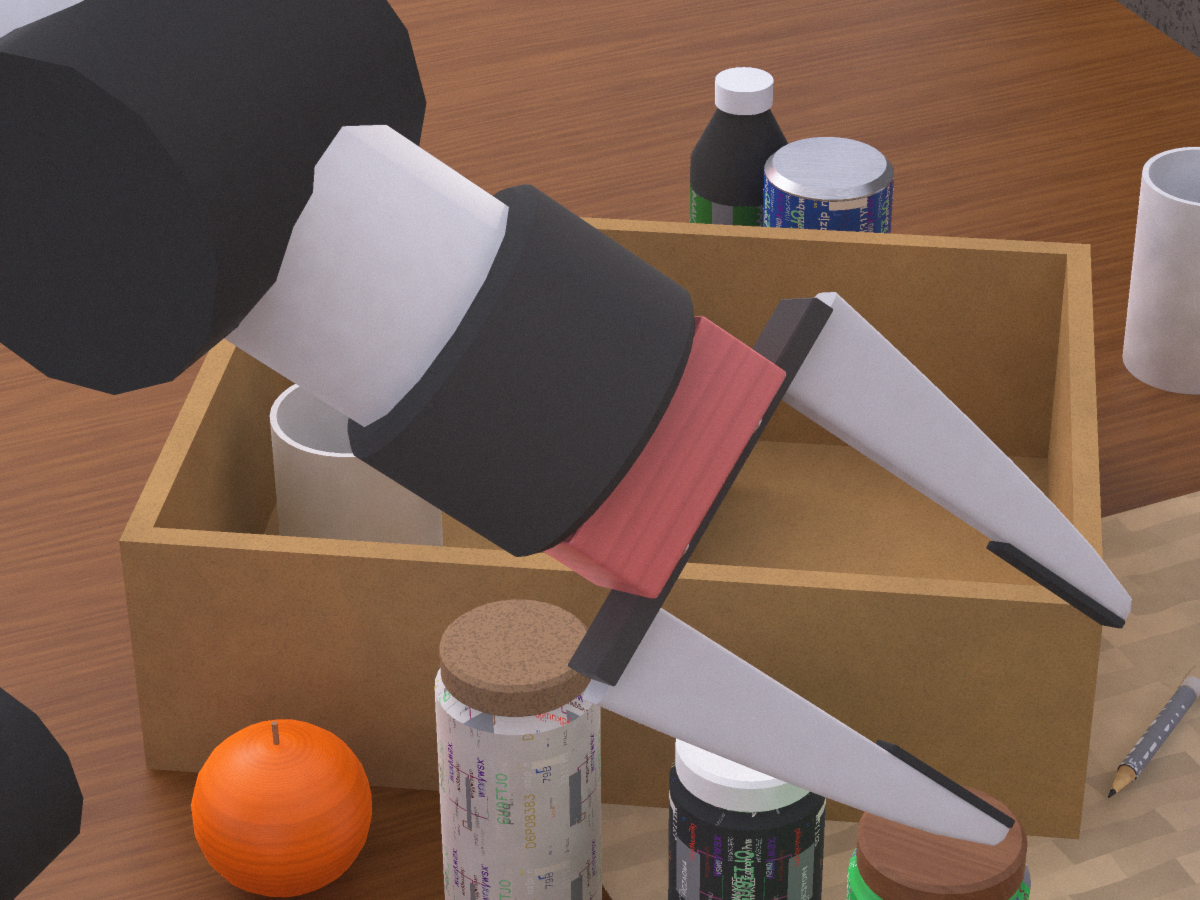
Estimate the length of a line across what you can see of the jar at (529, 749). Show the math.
Physical size: about 6.2 cm
Edges: (438, 751), (600, 749)
Size in the image = sqrt((600 - 438)^2 + (751 - 749)^2) = 162 px
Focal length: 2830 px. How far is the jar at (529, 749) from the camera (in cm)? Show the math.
Depth = focal length * physical size / size in the image = 2830 * 6.2 / 162 = 108.3 cm
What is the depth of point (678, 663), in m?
0.67
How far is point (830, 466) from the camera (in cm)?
141.9
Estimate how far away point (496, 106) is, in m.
1.77
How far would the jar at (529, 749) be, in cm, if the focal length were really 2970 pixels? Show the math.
Depth = focal length * physical size / size in the image = 2970 * 6.2 / 162 = 113.7 cm
